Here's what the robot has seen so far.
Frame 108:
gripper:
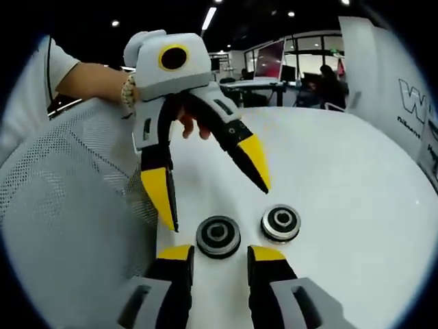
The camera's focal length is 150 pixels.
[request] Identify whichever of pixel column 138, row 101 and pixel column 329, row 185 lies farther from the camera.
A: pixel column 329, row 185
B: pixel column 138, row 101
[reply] A
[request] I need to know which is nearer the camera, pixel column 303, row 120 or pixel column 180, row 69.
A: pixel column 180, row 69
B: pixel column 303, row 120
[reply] A
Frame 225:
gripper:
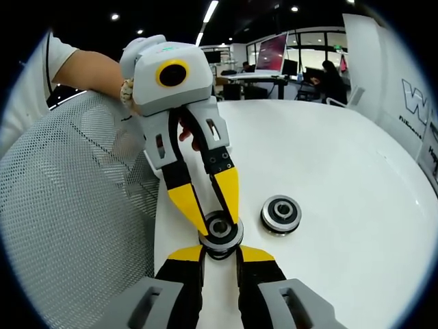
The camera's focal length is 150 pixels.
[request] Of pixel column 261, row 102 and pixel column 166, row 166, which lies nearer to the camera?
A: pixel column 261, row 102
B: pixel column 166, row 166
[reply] B
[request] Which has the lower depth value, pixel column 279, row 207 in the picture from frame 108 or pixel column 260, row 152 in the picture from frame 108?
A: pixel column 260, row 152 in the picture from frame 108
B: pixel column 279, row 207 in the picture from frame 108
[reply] A
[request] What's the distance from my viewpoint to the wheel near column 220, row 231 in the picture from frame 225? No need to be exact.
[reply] 5 inches
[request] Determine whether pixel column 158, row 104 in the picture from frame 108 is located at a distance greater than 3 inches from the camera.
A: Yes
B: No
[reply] A
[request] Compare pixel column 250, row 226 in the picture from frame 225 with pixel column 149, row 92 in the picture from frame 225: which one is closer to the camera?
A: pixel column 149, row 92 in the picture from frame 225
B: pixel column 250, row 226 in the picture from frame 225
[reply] A
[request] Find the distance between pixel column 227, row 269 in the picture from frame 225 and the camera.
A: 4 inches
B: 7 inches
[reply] A
